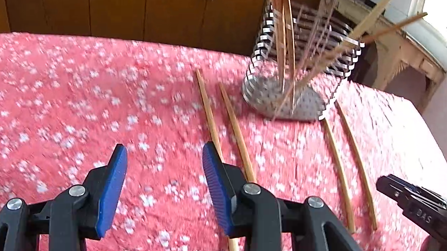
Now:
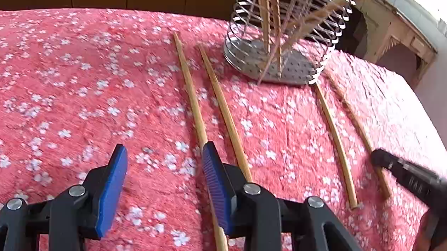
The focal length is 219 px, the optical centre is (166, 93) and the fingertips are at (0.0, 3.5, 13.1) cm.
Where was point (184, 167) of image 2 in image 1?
[206, 198]
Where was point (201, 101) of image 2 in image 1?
[221, 139]
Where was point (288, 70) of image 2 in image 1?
[300, 107]
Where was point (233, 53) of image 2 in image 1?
[250, 91]
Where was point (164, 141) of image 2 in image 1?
[189, 174]
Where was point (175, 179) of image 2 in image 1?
[198, 208]
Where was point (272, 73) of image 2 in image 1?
[285, 110]
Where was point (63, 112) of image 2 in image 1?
[97, 145]
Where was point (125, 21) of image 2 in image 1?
[150, 55]
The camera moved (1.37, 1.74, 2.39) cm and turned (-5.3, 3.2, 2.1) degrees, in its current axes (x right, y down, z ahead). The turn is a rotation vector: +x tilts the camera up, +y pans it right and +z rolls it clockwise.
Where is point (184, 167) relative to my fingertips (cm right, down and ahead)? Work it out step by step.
Same point in image 1: (206, 198)
Lens distortion: too large to triangulate
Estimated depth ≈ 15.5 cm
Right of the camera ≈ 1.3 cm
Down from the camera ≈ 5.5 cm
Offset = (right, down, depth) - fingertips = (1.3, 5.5, 15.5) - (0.0, 3.5, 13.1) = (1.3, 2.0, 2.4) cm
Would the fingertips close on that exact spot? no
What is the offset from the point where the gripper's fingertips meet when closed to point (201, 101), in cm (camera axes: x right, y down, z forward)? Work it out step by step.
Same point in image 1: (221, 139)
Lens distortion: small
With the camera's turn undone = (221, 139) rotated by (5.3, -3.2, -2.1) degrees = (209, 116)
Shift in y = 116 - 101 = 15 px
Pixels from centre = 116 - 93 = 23 px
Depth = (focal length × move down - pixels from centre × move ahead) / shift = (219 × 1.74 - 23 × 2.39) / 15 = (381.06 - 54.97) / 15 = 326.09 / 15 = 21.7 cm
Right of the camera = (x - centre x) × depth / focal length = (201 - 166) × 21.7 / 219 = 3.5 cm
Down from the camera = (y - centre y) × depth / focal length = (101 - 93) × 21.7 / 219 = 0.8 cm
Offset = (right, down, depth) - fingertips = (3.5, 0.8, 21.7) - (0.0, 3.5, 13.1) = (3.5, -2.7, 8.6) cm
Would the fingertips close on that exact spot? no
